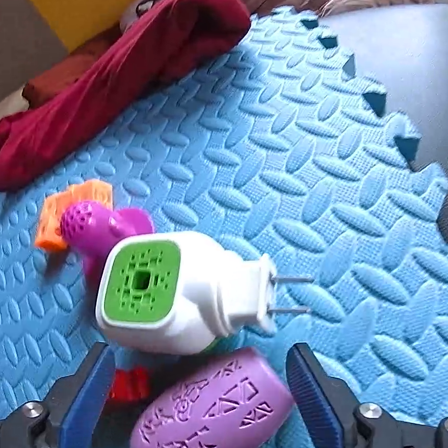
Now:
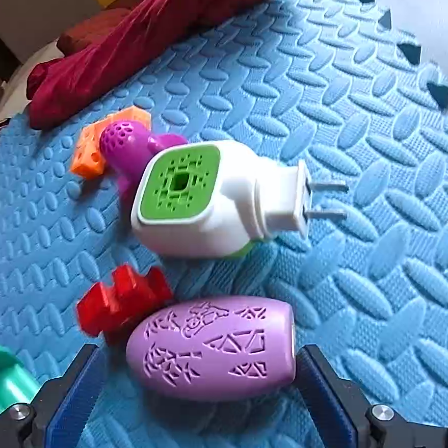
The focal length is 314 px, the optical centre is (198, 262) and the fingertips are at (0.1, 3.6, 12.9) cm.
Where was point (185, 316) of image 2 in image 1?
[171, 404]
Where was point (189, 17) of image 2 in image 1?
[149, 73]
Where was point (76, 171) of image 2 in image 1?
[40, 245]
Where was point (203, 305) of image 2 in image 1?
[180, 387]
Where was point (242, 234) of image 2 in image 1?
[207, 334]
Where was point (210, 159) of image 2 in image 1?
[170, 257]
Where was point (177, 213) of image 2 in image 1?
[141, 316]
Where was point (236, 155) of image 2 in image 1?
[197, 250]
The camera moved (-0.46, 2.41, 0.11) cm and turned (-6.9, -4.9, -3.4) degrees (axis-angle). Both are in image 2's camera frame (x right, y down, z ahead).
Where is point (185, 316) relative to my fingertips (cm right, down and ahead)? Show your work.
In image 1: (171, 404)
Lens distortion: too large to triangulate
Depth ≈ 12.2 cm
Right of the camera = (x - centre x) × depth / focal length = (185 - 198) × 12.2 / 314 = -0.5 cm
Down from the camera = (y - centre y) × depth / focal length = (316 - 262) × 12.2 / 314 = 2.1 cm
From the fingertips = (right, down, depth) - fingertips = (-0.5, 2.1, 12.2) - (0.1, 3.6, 12.9) = (-0.6, -1.5, -0.7) cm
If I closed now, would that point be between the fingertips? maybe
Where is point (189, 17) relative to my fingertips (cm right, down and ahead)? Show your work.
In image 1: (149, 73)
Lens distortion: too large to triangulate
Depth ≈ 21.1 cm
Right of the camera ≈ -0.8 cm
Down from the camera ≈ -21.4 cm
From the fingertips = (right, down, depth) - fingertips = (-0.8, -21.4, 21.1) - (0.1, 3.6, 12.9) = (-0.9, -25.0, 8.2) cm
If I closed now, would that point be between the fingertips? no
